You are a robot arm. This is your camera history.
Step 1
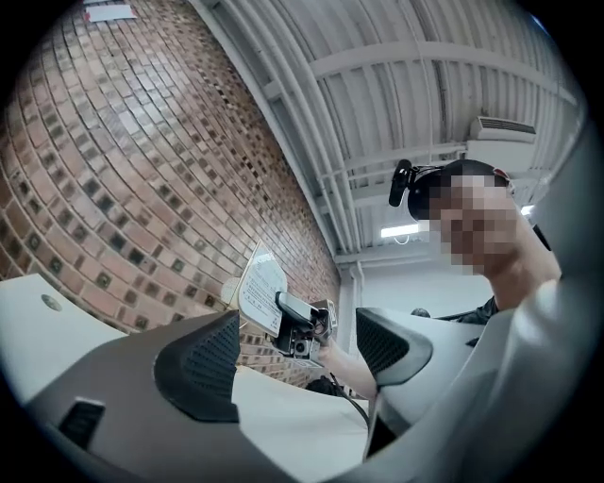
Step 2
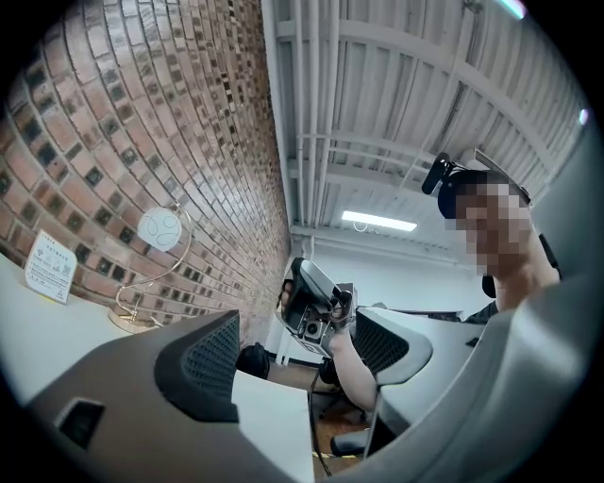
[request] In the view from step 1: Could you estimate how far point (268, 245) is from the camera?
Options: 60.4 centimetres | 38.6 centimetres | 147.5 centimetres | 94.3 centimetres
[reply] 94.3 centimetres
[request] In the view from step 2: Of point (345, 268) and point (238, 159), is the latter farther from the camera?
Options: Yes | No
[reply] No
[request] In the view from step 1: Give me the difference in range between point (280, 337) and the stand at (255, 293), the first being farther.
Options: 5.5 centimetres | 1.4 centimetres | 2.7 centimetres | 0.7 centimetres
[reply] 5.5 centimetres
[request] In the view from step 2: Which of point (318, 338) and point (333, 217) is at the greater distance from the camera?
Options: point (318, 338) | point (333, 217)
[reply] point (333, 217)
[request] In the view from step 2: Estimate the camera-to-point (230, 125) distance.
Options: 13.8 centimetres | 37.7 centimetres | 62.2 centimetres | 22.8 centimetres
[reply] 62.2 centimetres
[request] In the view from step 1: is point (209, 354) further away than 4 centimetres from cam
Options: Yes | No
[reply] Yes
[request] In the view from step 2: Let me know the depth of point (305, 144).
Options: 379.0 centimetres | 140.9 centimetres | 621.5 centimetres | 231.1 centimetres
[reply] 140.9 centimetres
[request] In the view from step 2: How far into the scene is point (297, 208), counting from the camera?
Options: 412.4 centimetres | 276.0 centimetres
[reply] 276.0 centimetres
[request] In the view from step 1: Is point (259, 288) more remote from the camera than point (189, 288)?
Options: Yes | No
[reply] No
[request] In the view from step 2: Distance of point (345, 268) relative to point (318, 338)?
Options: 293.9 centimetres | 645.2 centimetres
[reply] 293.9 centimetres
